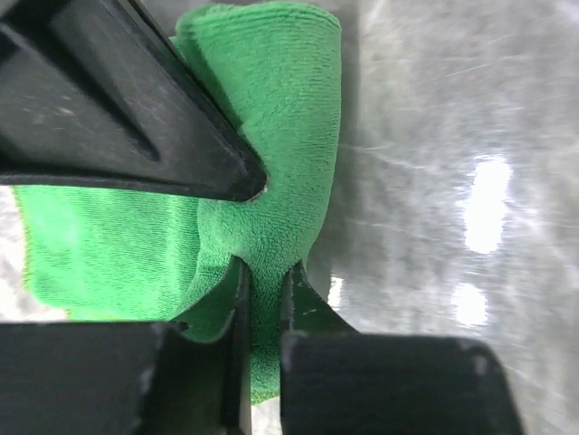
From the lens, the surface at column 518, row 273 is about 148 mm away.
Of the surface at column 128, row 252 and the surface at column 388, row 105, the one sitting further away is the surface at column 128, row 252.
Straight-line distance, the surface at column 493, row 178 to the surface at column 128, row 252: 172 mm.
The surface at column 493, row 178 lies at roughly 142 mm from the camera.
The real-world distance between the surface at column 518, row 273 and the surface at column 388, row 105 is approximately 90 mm.
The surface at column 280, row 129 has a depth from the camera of 120 mm.
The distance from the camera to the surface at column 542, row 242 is 143 mm.
